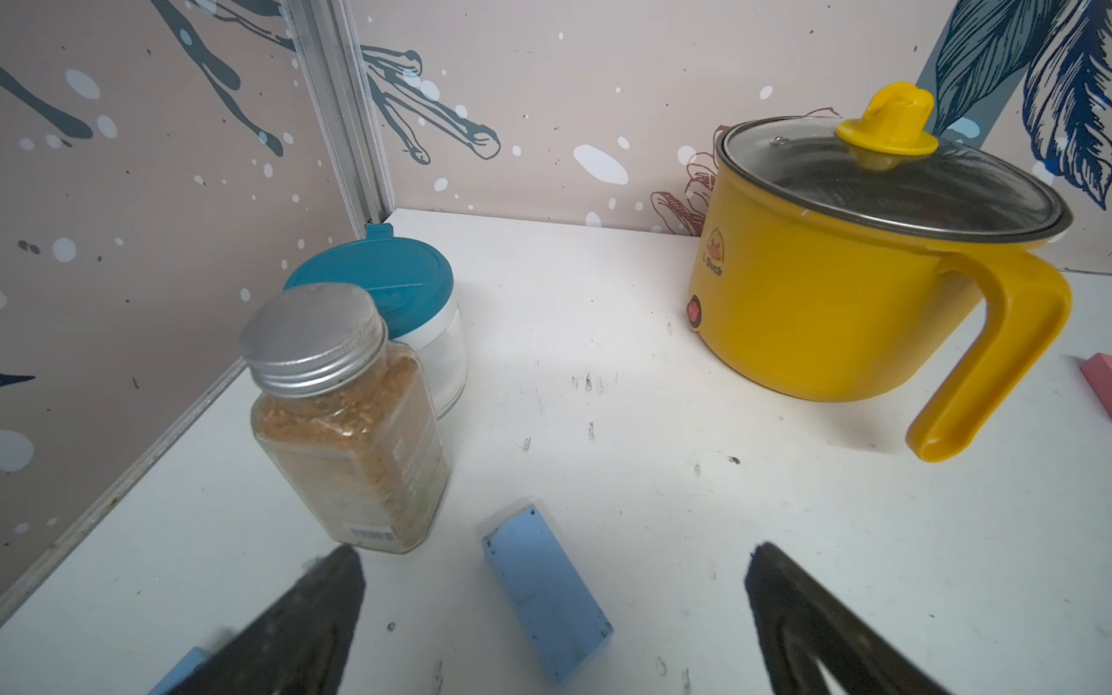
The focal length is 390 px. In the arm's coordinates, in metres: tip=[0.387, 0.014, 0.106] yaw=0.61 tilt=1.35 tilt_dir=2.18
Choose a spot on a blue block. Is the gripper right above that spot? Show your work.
Blue block: pixel (565, 624)
Spot straight below the gripper: (546, 660)
Gap right in the picture: about 0.007 m
Gap up in the picture: about 0.011 m
Picture right, in the arm's axes = (cos(yaw), sin(yaw)) = (cos(0.61), sin(0.61)) = (0.820, 0.573)
Picture up, in the arm's axes = (-sin(yaw), cos(yaw)) = (-0.573, 0.820)
Move = gap right * picture right + gap up * picture up = 0.007 * (0.820, 0.573) + 0.011 * (-0.573, 0.820) = (-0.001, 0.013) m
Goal = tip + move = (0.387, 0.014) + (-0.001, 0.013) = (0.386, 0.027) m
Distance to move = sqrt((-0.001)^2 + 0.013^2) = 0.013 m
Lined up (within 0.02 m)? 0.013 < 0.02, so yes
